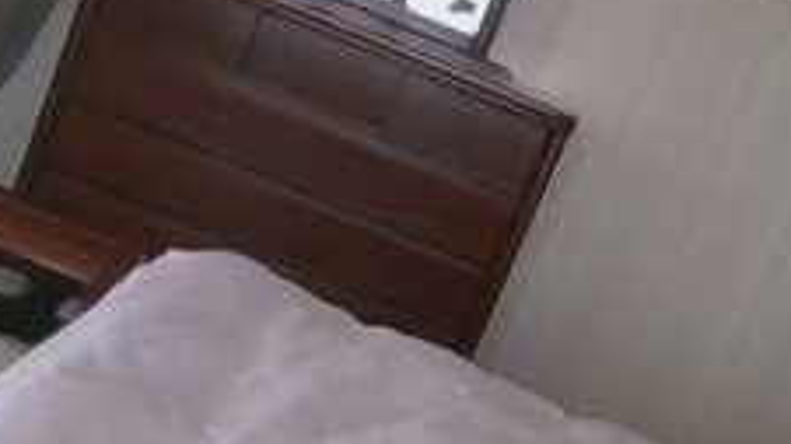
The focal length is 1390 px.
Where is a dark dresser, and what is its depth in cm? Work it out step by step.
Location: (232, 113)
Endpoints: (65, 59), (527, 222)
Span in the image = sqrt((527 - 65)^2 + (222 - 59)^2) = 490 px
Real span ≈ 111.0 cm
Distance = focal length * real span / span in the image = 1390 * 111.0 / 490 = 314.9 cm
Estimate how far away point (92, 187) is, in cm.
317.3
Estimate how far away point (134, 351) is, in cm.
124.4
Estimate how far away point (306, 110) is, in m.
3.12
